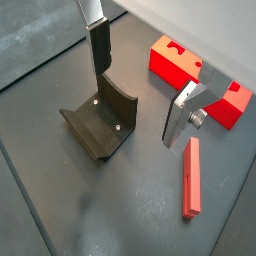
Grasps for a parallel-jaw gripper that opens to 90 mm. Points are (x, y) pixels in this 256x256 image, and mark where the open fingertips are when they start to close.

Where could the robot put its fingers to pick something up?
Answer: [[174, 174], [203, 184]]

